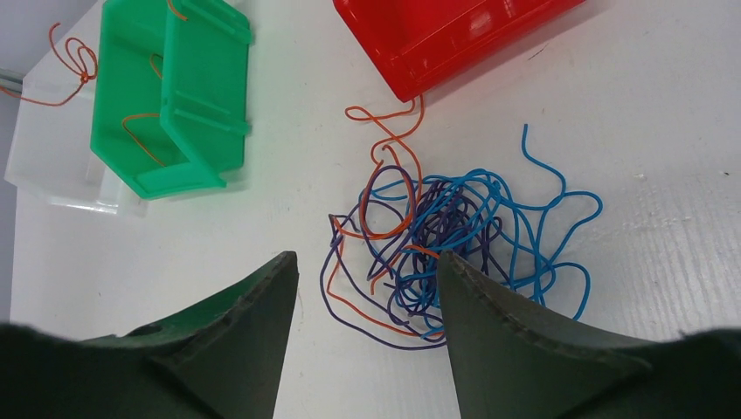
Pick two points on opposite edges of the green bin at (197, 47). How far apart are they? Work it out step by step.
Actual span ≈ 13.4 cm
Edge pixels: (96, 98), (245, 100)
Span in pixels = √((245 − 96)² + (100 − 98)²) = 149 px
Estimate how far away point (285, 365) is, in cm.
29.4
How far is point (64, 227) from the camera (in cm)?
53.4
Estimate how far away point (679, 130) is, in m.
0.182
